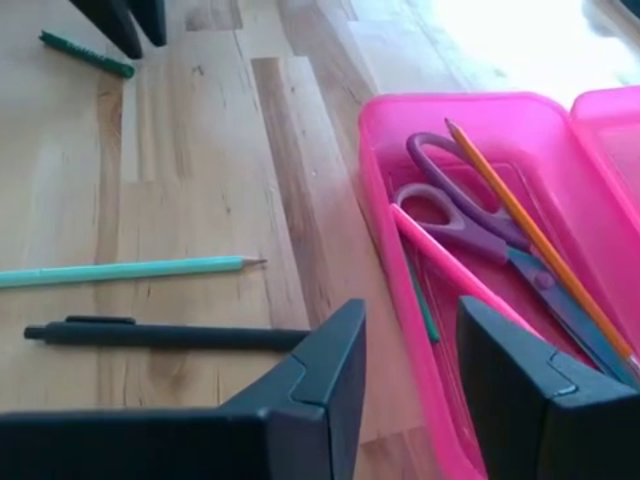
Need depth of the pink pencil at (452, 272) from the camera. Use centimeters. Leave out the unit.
22
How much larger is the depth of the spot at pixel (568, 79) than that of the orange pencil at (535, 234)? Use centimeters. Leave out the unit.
11
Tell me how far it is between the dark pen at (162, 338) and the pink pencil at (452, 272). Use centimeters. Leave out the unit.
14
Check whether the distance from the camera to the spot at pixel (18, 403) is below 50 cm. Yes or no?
yes
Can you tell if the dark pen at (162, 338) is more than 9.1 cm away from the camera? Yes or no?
yes
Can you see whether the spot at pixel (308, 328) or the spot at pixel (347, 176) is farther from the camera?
spot at pixel (347, 176)
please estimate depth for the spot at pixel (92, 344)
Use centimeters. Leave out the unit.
20
